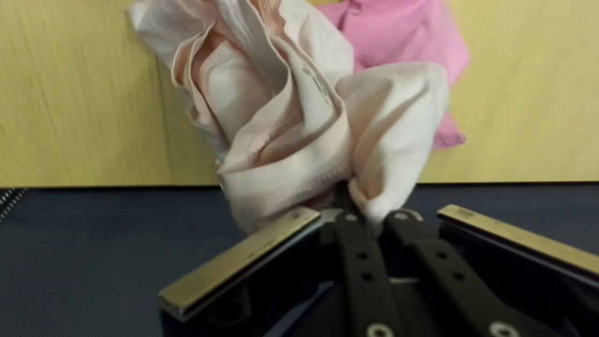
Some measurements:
What distance is the spot at (464, 34) from the camera at? Answer in a sentence. The depth of the spot at (464, 34) is 13.2 inches.
Looking at this photo, what's the depth of the spot at (49, 179)? Answer in a sentence. The camera is separated from the spot at (49, 179) by 14.7 inches.
Estimate the camera's range to the spot at (120, 179). Answer in a sentence. Looking through the camera, the spot at (120, 179) is about 15.2 inches away.
What's the depth of the spot at (56, 237) in this frame? Answer in a sentence. The spot at (56, 237) lies at roughly 14.8 inches from the camera.
